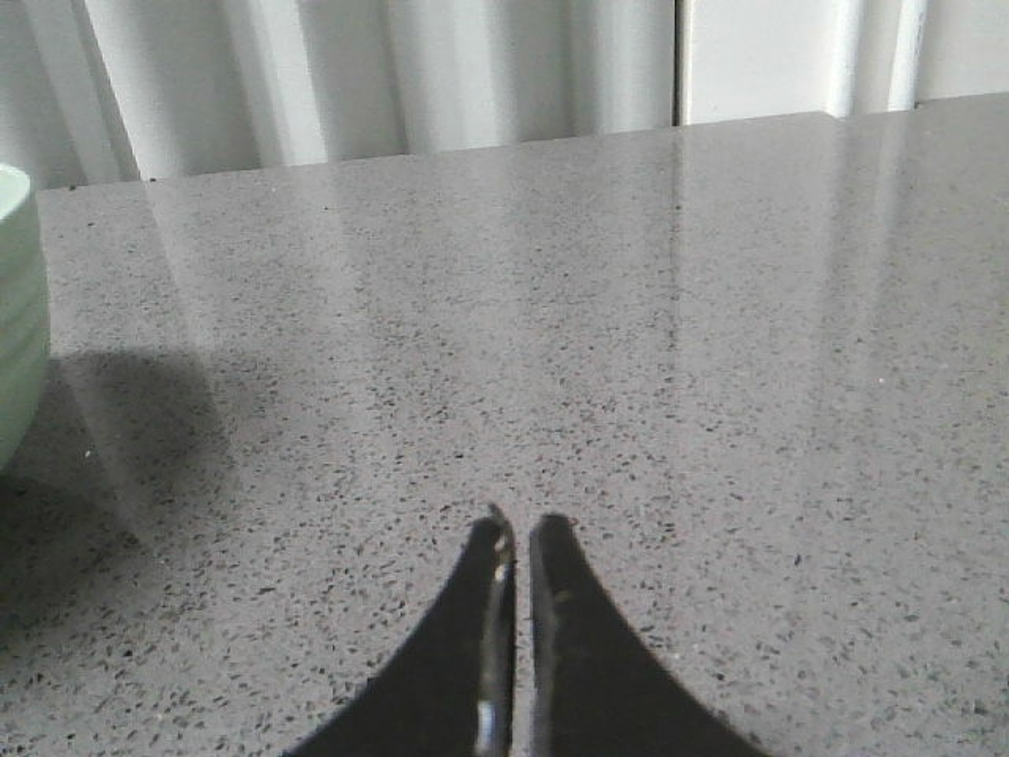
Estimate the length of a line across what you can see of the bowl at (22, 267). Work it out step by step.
Physical size: about 7.9 cm
Edge pixels: (24, 174), (24, 432)
Size in the image = 432 - 174 = 258 px
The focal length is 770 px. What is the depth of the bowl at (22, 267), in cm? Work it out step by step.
Distance from the camera = focal length * physical size / size in the image = 770 * 7.9 / 258 = 23.6 cm
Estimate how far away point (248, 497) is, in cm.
25.1
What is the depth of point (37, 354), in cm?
24.2
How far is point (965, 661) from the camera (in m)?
0.175
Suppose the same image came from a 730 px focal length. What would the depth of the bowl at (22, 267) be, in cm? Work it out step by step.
Distance from the camera = focal length * physical size / size in the image = 730 * 7.9 / 258 = 22.4 cm
